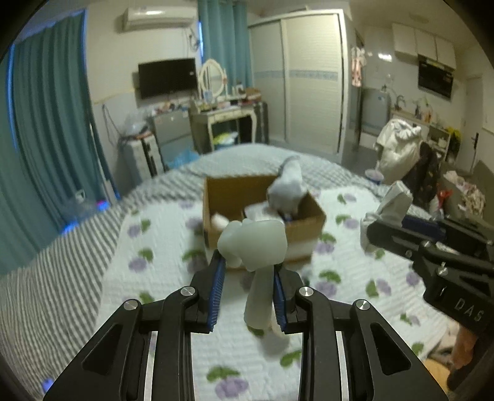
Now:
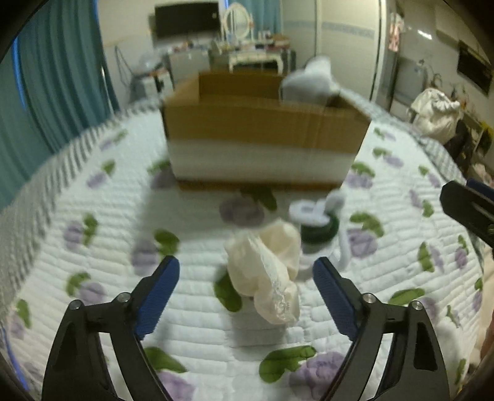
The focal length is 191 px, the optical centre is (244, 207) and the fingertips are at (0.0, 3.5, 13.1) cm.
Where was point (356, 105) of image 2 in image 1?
[319, 205]
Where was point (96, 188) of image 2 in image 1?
[140, 271]
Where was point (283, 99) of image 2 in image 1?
[270, 202]
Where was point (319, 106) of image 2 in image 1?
[294, 206]
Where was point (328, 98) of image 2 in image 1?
[300, 198]
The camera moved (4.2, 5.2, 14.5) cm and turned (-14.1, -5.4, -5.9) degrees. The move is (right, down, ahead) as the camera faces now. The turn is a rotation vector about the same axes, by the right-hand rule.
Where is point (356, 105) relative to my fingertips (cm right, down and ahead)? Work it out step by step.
Same point in image 1: (319, 205)
Lens distortion: too large to triangulate
Estimated depth: about 18.2 cm
Right of the camera: about 13.8 cm
Down from the camera: about -12.6 cm
From the fingertips = (right, down, depth) - fingertips = (13.8, -12.6, 18.2) - (0.0, 3.5, 13.1) = (13.8, -16.1, 5.1) cm
Between the fingers? no
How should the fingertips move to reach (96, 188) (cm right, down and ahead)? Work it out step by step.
Same point in image 1: (140, 271)
Lens distortion: too large to triangulate
Estimated depth: about 23.1 cm
Right of the camera: about -23.1 cm
Down from the camera: about -2.9 cm
From the fingertips = (right, down, depth) - fingertips = (-23.1, -2.9, 23.1) - (0.0, 3.5, 13.1) = (-23.1, -6.4, 10.0) cm
Between the fingers? no
